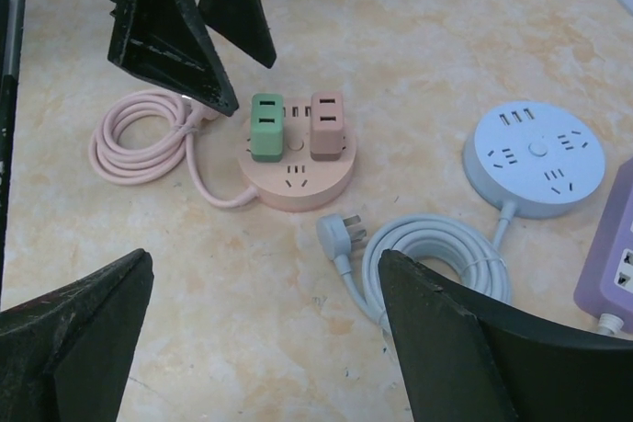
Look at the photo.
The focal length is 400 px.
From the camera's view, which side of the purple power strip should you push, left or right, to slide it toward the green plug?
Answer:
right
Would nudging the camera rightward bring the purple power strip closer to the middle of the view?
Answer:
yes
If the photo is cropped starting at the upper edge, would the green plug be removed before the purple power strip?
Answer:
yes
